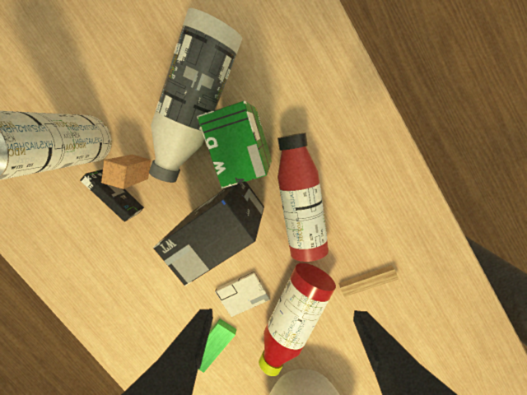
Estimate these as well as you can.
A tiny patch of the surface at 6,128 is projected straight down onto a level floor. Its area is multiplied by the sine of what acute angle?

0 deg

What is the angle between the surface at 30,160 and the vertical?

0 deg

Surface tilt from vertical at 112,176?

90 deg

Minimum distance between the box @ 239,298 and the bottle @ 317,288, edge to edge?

1.1 cm

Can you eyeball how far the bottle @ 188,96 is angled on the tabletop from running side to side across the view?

66 deg

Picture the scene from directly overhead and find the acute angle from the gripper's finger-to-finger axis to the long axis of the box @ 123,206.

46 deg

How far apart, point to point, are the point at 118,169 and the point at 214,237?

12.8 cm

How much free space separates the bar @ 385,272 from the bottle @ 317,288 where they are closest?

1.6 cm

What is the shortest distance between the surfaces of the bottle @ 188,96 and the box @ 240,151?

0.5 cm

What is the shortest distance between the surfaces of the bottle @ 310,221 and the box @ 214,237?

2.2 cm

